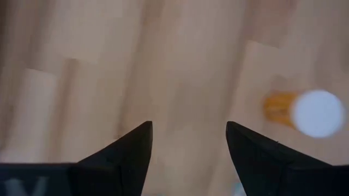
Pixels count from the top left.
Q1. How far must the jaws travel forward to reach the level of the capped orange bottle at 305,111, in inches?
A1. 2.4 in

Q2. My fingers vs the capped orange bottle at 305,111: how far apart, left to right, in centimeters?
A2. 11.7 cm to the right

